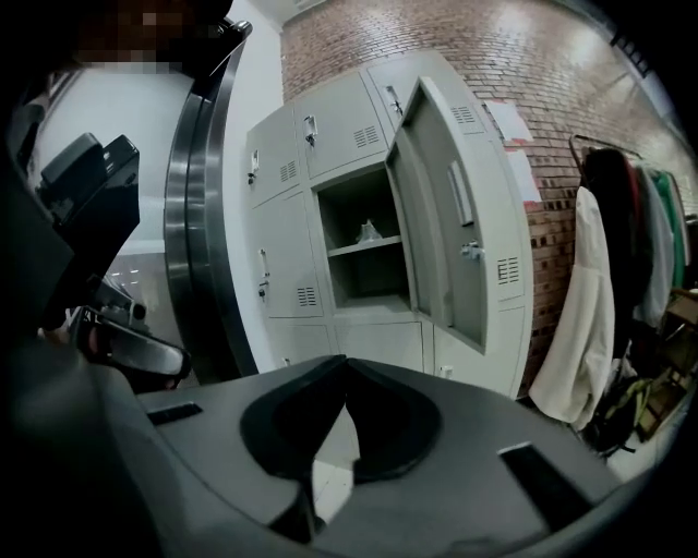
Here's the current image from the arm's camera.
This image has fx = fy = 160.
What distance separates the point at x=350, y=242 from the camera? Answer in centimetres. approximately 86 cm
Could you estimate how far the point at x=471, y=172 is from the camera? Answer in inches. approximately 6 in
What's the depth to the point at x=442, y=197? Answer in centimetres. approximately 23 cm
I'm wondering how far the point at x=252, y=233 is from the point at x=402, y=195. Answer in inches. approximately 23 in
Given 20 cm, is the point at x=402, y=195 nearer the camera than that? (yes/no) no
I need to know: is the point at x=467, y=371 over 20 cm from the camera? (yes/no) yes
